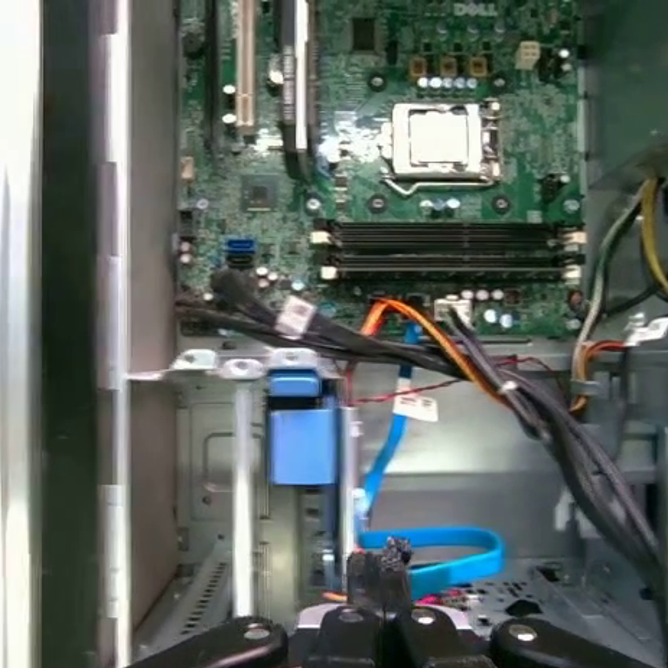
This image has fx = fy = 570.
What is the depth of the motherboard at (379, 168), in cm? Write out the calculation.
Real size ≈ 24.1 cm
Endpoints: (181, 168), (579, 168)
Size in the image = 579 - 181 = 398 px
Distance = focal length × real size / size in the image = 570 × 24.1 / 398 = 34.5 cm
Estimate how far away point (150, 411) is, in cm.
30.2
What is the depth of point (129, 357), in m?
0.20
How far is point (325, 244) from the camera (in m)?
0.33
